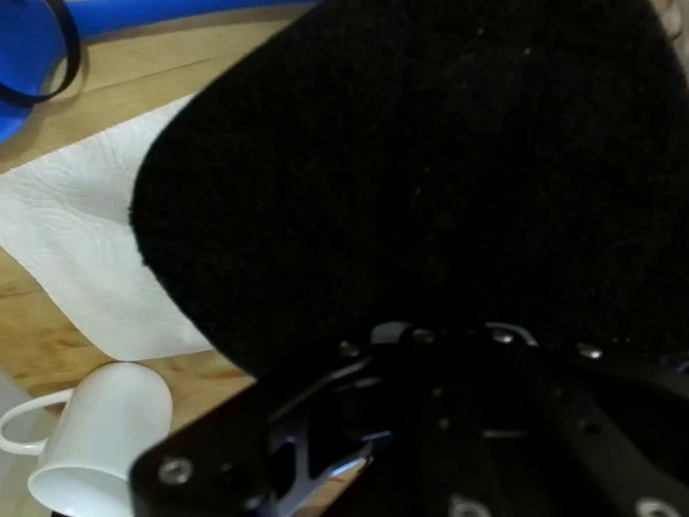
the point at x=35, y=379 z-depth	44.1 centimeters
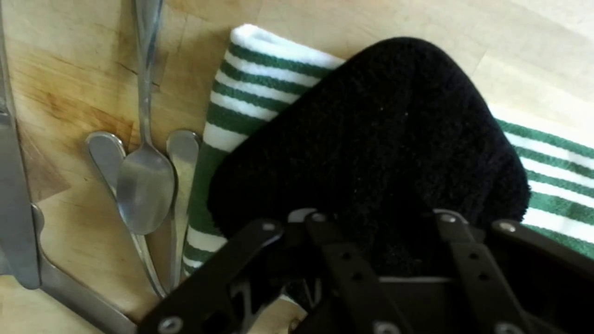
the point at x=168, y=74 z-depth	19.5 centimeters
